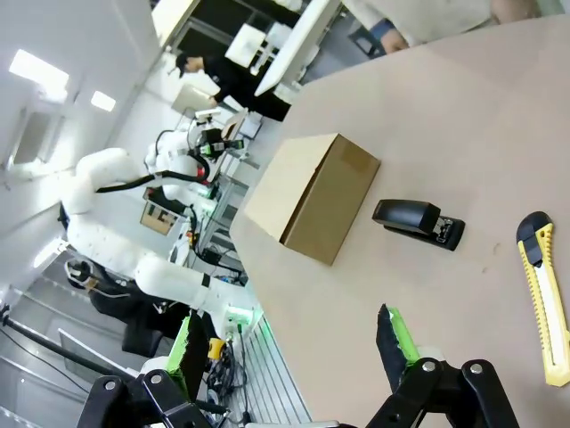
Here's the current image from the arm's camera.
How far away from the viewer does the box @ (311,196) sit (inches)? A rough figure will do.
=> Its depth is about 18in.
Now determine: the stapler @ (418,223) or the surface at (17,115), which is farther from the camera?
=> The surface at (17,115) is more distant.
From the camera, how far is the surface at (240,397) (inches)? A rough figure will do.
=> The camera is 34in from the surface at (240,397).
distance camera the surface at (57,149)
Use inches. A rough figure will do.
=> Roughly 121in from the viewpoint.
